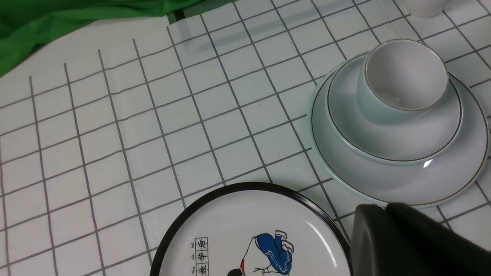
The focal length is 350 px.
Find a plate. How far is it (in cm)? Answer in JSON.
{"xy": [253, 231], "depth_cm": 34.4}
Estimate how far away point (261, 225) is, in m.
0.35
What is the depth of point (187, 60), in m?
0.44
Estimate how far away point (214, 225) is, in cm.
34.8
